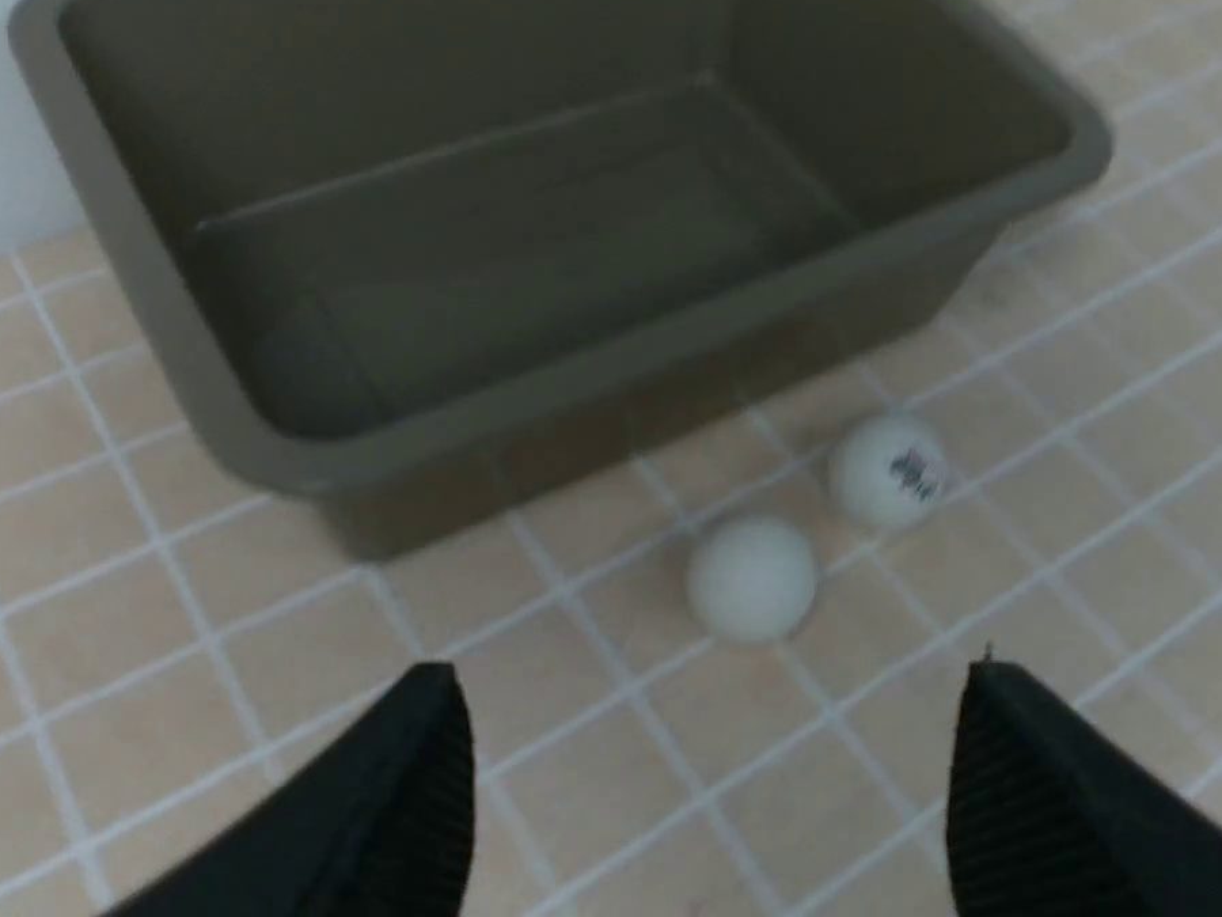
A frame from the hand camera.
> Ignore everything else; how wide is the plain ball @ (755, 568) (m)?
0.04 m
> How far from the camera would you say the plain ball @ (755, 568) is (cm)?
37 cm
